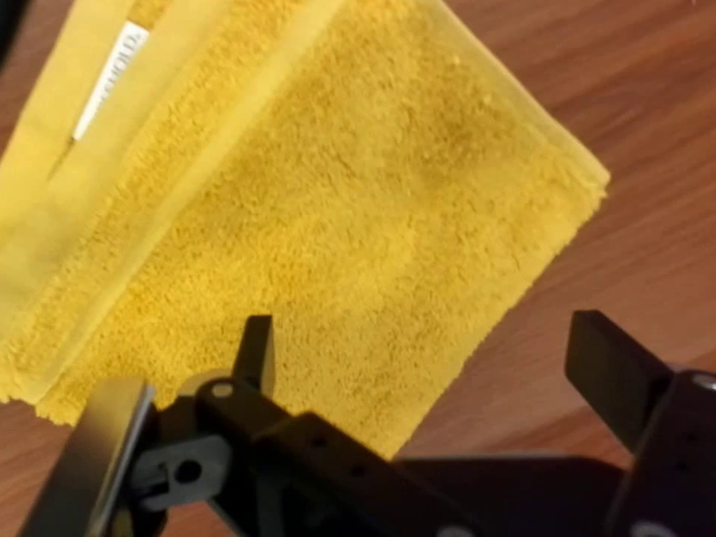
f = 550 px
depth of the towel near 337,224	18.3 cm.
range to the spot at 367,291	19.4 cm.
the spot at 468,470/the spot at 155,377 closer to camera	The spot at 468,470.
